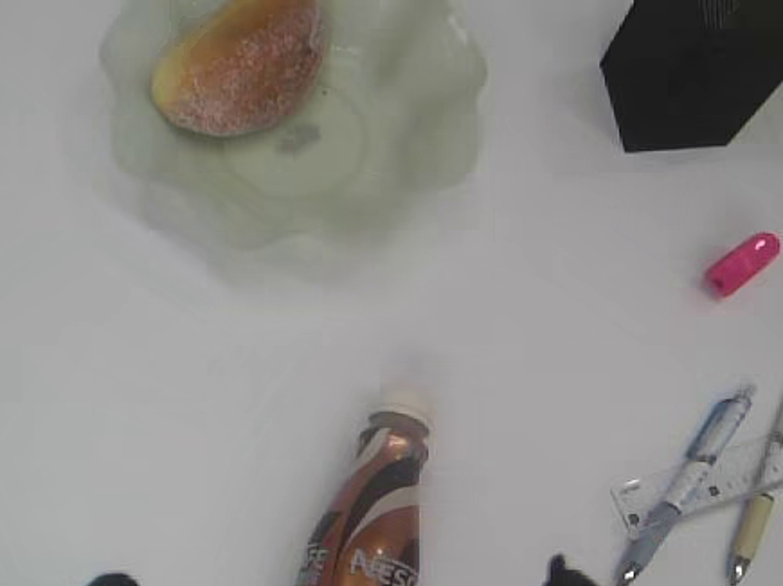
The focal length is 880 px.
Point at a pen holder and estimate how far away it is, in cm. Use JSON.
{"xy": [692, 67], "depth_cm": 50.2}
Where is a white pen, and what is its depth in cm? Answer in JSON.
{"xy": [728, 414], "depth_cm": 50.7}
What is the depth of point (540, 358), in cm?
51.5
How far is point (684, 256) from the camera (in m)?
0.547
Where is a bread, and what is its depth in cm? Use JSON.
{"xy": [243, 71], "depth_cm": 49.4}
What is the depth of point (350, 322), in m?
0.513
